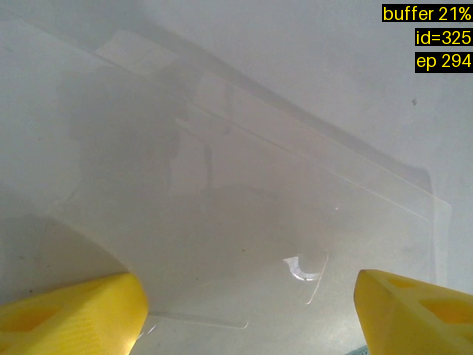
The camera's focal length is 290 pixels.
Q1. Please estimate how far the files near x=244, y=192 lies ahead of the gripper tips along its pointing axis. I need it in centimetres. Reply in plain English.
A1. Around 1.2 centimeters to go.

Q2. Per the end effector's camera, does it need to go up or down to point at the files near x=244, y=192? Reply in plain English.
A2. Up, in the camera frame.

